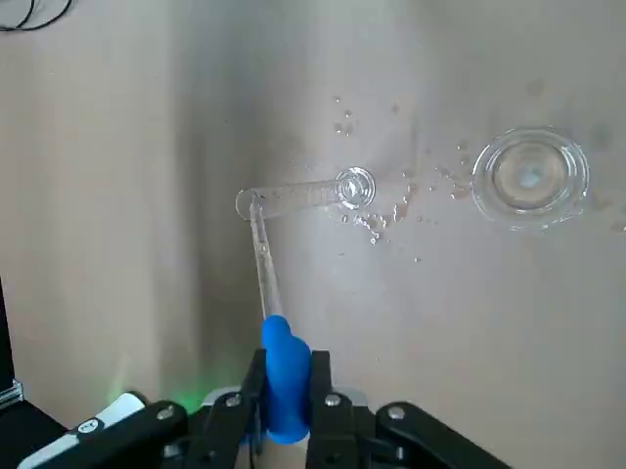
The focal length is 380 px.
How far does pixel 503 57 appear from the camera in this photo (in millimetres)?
425

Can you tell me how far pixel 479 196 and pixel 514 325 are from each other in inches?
6.57

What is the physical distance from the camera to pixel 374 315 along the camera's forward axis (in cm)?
56.3

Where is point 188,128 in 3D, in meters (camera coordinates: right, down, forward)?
(-0.229, -0.196, 0.686)

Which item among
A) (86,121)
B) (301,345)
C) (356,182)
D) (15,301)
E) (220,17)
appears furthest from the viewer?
(15,301)

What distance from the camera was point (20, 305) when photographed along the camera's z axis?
3.833 ft

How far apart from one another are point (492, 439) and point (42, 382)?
130.0cm

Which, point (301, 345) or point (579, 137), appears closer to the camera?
point (301, 345)

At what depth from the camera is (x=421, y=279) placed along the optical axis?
1.700 feet

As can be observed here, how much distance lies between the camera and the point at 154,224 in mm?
780

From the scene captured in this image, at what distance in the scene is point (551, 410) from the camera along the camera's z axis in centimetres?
46.4

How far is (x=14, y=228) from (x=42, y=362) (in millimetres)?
422

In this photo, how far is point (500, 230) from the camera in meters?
0.46

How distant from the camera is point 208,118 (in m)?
0.66

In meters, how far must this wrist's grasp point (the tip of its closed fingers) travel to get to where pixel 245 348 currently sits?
0.59

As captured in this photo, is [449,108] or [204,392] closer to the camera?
[449,108]

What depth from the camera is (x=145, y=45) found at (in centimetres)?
70.6

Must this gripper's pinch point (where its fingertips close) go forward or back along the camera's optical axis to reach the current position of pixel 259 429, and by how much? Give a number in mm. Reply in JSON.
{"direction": "back", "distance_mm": 36}

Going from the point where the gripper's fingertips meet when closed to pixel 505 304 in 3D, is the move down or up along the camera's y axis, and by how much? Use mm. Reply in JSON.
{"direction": "down", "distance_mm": 31}

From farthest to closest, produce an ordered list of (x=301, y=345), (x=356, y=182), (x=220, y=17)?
(x=220, y=17) → (x=356, y=182) → (x=301, y=345)

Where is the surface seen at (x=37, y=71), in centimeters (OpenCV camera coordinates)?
(-66.3, -39.4, 90.1)

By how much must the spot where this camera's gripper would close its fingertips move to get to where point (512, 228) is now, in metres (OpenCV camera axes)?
(0.245, -0.064, 0.296)

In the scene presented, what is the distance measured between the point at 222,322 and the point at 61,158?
0.60 meters

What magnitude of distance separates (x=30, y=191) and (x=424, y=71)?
1.06 meters

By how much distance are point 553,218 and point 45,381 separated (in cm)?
141.5

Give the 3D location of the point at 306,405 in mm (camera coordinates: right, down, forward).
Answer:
(-3, 59, 131)

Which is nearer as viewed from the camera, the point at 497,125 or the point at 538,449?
the point at 497,125
